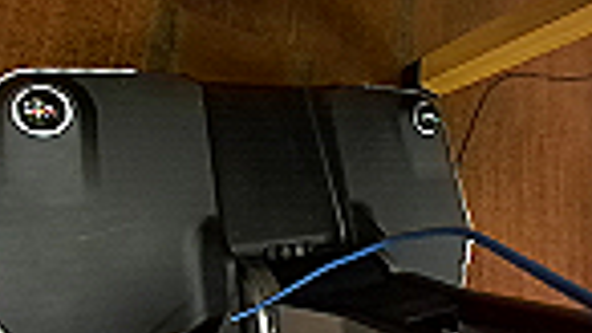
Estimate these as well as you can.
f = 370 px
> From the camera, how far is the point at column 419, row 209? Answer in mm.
Approx. 573 millimetres.
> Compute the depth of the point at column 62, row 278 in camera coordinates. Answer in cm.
Approx. 35.3 centimetres.
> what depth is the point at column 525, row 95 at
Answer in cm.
Approx. 128.2 centimetres.
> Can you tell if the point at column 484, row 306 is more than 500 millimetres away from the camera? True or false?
False.
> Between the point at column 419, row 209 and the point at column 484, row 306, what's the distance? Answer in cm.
Approx. 31.1 centimetres.
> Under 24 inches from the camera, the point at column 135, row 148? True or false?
True.
